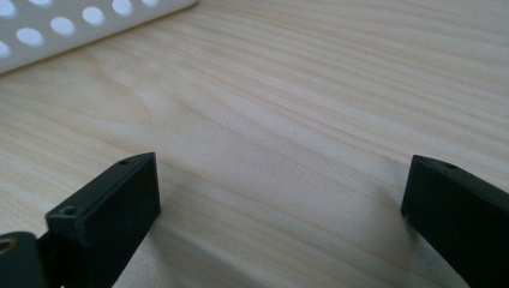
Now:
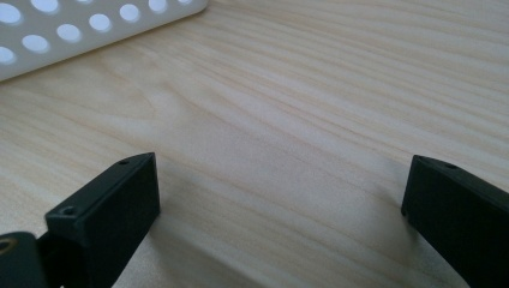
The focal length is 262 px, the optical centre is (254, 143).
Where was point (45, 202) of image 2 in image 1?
[40, 210]
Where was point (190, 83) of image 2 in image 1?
[186, 86]
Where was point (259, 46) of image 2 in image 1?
[256, 47]
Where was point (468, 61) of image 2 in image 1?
[466, 62]
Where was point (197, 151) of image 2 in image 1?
[194, 156]
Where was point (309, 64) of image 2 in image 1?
[306, 65]
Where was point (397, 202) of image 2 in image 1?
[397, 205]
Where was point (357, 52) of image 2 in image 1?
[354, 53]
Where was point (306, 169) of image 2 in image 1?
[305, 174]
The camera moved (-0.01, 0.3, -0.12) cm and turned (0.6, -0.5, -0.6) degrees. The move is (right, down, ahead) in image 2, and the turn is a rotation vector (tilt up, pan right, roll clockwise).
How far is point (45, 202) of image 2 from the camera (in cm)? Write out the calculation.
In image 1: (40, 210)
Lens distortion: small
With the camera's turn undone = (40, 210) rotated by (-0.6, 0.5, 0.6) degrees = (43, 210)
Disparity in y = 210 - 202 = 8 px, too small to triangulate
Depth by eye ≈ 10.1 cm
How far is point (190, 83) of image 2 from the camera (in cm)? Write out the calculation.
In image 1: (186, 86)
Lens distortion: small
With the camera's turn undone = (186, 86) rotated by (-0.6, 0.5, 0.6) degrees = (189, 88)
Disparity in y = 88 - 83 = 5 px, too small to triangulate
Depth by eye ≈ 12.8 cm
